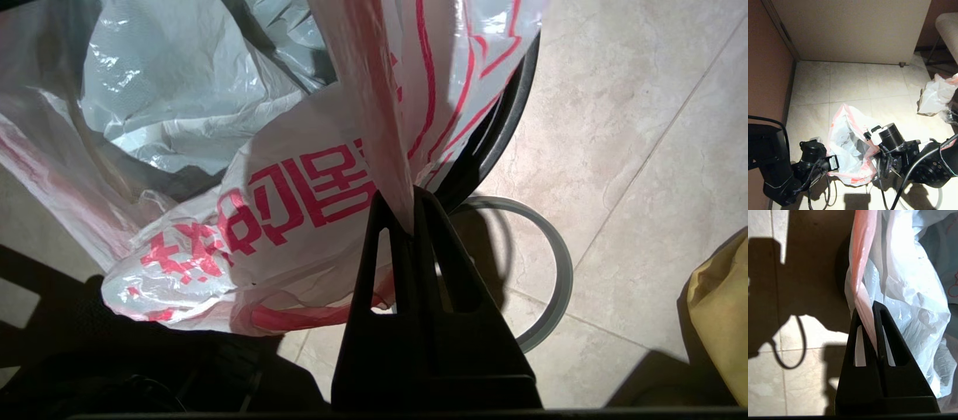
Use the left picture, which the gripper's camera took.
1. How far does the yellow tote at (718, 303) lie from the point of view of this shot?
Its depth is about 48.6 centimeters.
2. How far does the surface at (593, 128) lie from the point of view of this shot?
Its depth is about 47.1 centimeters.
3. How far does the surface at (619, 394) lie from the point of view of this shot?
Its depth is about 58.6 centimeters.
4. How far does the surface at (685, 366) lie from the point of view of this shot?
Its depth is about 57.1 centimeters.
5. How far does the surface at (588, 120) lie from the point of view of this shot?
Its depth is about 46.8 centimeters.
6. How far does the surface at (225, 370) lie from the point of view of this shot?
Its depth is about 47.4 centimeters.
